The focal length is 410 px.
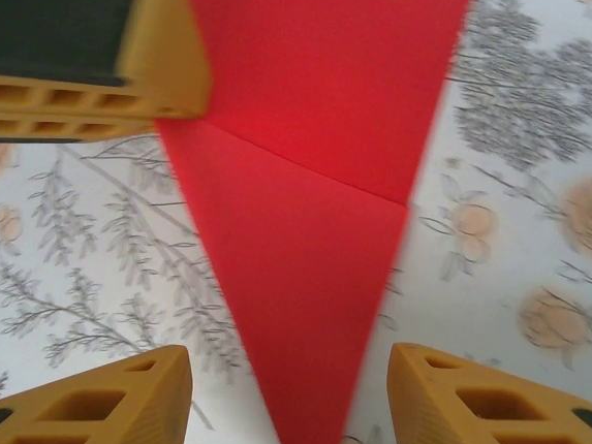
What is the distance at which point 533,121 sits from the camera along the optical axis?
14.6 cm

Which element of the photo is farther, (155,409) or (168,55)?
(168,55)

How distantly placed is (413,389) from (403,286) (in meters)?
0.060

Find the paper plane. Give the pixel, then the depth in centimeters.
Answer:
(307, 270), 13.8 centimeters

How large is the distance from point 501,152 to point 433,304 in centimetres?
5.9

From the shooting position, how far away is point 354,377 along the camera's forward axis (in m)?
0.130

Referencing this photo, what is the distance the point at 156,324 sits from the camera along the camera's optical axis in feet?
0.469

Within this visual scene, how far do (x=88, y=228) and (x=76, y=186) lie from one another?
2.0 cm

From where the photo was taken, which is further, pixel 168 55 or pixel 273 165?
pixel 273 165

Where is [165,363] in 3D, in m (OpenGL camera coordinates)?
(-0.026, -0.028, -0.080)

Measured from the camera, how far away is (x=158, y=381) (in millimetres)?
74

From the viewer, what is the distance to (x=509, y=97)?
15.0 centimetres

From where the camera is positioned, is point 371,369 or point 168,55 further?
point 371,369

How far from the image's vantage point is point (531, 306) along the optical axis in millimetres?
129

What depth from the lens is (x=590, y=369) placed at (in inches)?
4.82

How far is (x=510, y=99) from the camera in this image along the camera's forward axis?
14.9cm

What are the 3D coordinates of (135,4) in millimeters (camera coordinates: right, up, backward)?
(-35, 47, -86)

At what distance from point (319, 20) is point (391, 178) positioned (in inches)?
2.70
